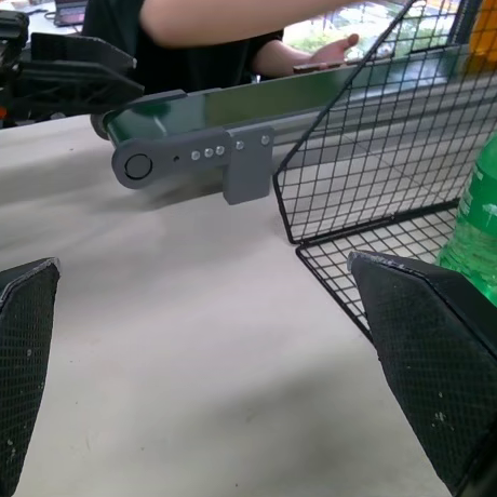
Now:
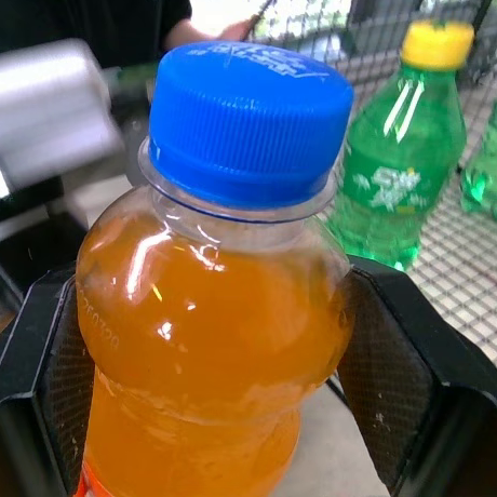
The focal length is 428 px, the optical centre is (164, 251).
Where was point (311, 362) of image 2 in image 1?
out of view
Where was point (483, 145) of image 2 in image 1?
out of view
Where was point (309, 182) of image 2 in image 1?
moved
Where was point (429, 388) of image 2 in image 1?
on the gripper
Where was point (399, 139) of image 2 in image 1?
out of view
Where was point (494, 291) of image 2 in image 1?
out of view
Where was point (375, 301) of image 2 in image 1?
on the gripper
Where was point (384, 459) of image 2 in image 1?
on the gripper
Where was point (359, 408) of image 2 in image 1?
on the gripper
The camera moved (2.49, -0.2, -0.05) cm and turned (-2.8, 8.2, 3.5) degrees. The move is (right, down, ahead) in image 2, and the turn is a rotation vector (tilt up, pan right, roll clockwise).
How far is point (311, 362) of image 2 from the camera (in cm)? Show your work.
Same point in image 1: out of view, so can't triangulate
Depth ≈ 7.2 cm
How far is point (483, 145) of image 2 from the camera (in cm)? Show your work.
Same point in image 1: out of view, so can't triangulate
Depth ≈ 31.5 cm
